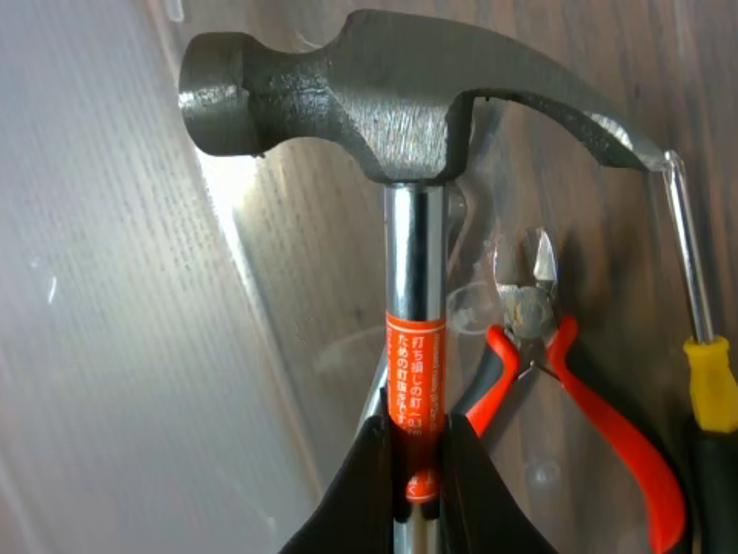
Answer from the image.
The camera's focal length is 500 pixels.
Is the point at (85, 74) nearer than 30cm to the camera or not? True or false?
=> True
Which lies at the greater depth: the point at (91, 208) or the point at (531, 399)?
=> The point at (91, 208)
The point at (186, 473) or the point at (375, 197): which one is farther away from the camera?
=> The point at (186, 473)
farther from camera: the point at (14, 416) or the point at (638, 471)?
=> The point at (14, 416)
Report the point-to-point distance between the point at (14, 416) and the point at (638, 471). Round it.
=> 24cm
